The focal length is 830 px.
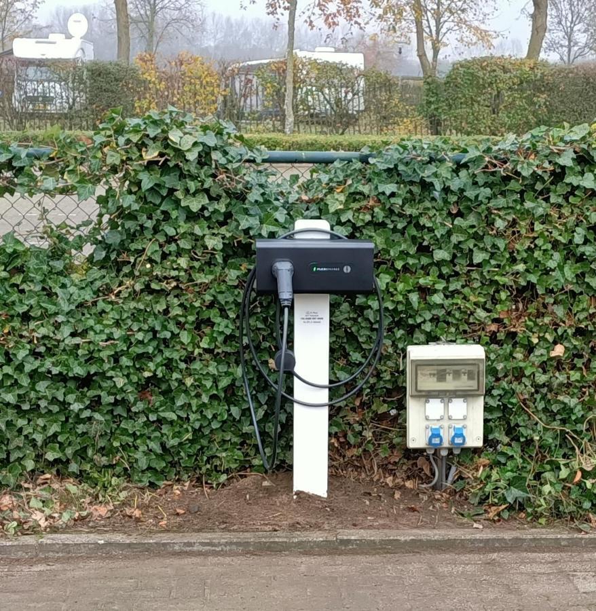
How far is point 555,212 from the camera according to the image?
406 centimetres

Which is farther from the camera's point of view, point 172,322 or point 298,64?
point 298,64

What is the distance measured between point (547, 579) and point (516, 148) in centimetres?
199

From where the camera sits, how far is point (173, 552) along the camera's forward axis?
3.69 meters

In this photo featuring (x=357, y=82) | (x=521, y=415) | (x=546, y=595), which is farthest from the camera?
(x=357, y=82)

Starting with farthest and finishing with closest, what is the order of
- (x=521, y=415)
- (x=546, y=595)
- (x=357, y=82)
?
(x=357, y=82) > (x=521, y=415) > (x=546, y=595)

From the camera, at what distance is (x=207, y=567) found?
3.58m

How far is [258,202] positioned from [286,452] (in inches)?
49.5

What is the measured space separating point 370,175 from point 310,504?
159 centimetres

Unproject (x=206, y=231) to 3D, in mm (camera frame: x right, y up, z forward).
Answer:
(-437, 353, 3961)

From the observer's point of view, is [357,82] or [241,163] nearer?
[241,163]

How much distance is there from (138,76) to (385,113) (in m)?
5.10

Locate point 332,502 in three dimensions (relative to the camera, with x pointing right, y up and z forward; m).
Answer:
(0.16, -0.94, 3.98)

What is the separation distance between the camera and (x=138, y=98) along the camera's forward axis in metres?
17.0

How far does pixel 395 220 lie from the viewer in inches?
159

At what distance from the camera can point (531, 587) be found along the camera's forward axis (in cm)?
347

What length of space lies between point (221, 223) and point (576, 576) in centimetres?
226

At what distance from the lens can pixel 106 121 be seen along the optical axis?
395 centimetres

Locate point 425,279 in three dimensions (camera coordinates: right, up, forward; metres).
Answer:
(0.62, 0.13, 4.05)

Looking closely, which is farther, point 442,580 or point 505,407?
point 505,407

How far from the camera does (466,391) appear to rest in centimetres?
392

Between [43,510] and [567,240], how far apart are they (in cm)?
280

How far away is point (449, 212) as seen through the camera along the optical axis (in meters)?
4.07
